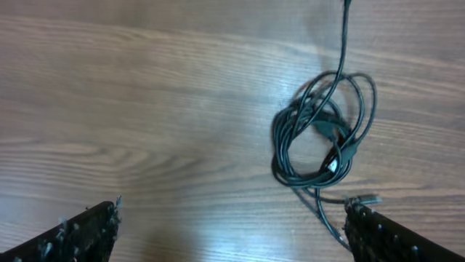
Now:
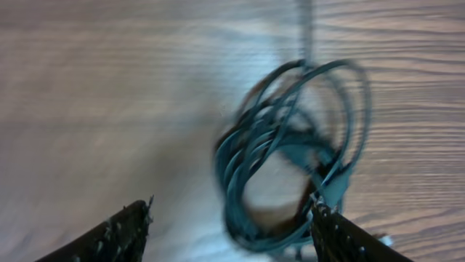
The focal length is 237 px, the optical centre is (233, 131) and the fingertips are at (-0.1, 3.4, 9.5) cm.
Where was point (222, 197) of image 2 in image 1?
[274, 151]
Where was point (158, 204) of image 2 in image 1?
[232, 149]
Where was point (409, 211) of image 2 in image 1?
[396, 182]
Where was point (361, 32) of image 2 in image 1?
[377, 59]
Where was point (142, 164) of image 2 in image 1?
[227, 122]
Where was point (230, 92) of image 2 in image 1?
[287, 86]
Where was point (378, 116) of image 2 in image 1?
[381, 114]
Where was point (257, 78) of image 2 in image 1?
[306, 79]
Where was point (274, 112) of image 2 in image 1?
[313, 101]
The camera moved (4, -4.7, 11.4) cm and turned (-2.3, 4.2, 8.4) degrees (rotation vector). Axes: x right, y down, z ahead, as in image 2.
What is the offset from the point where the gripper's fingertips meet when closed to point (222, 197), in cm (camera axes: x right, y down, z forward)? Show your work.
Same point in image 1: (274, 151)
Lens distortion: small
Without the rotation = (274, 151) rotated by (2.3, -4.2, -8.4) degrees = (258, 136)
Disparity in y = 136 - 197 = -61 px
Pixels from centre = 136 - 131 = 5 px
Depth = (focal length · move down - pixels from centre · move ahead) / disparity = (237 · (-4.7) - 5 · 11.4) / (-61) = (-1113.9 - 57) / (-61) = -1170.9 / (-61) = 19.2 cm
Right of the camera = (x - centre x) · depth / focal length = (222 - 233) · 19.2 / 237 = -0.9 cm
Down from the camera = (y - centre y) · depth / focal length = (197 - 131) · 19.2 / 237 = 5.3 cm
Offset = (right, down, depth) - fingertips = (-0.9, 5.3, 19.2) - (-0.1, 3.4, 9.5) = (-0.8, 1.9, 9.7) cm
If I closed now, would that point be between the fingertips? no
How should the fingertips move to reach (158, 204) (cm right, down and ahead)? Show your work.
Same point in image 1: (232, 149)
Lens distortion: small
Without the rotation = (232, 149) rotated by (2.3, -4.2, -8.4) degrees = (217, 141)
Disparity in y = 141 - 204 = -63 px
Pixels from centre = 141 - 131 = 10 px
Depth = (focal length · move down - pixels from centre · move ahead) / disparity = (237 · (-4.7) - 10 · 11.4) / (-63) = (-1113.9 - 114) / (-63) = -1227.9 / (-63) = 19.5 cm
Right of the camera = (x - centre x) · depth / focal length = (158 - 233) · 19.5 / 237 = -6.2 cm
Down from the camera = (y - centre y) · depth / focal length = (204 - 131) · 19.5 / 237 = 6.0 cm
Offset = (right, down, depth) - fingertips = (-6.2, 6.0, 19.5) - (-0.1, 3.4, 9.5) = (-6.1, 2.6, 10.0) cm
If I closed now, would that point be between the fingertips? no
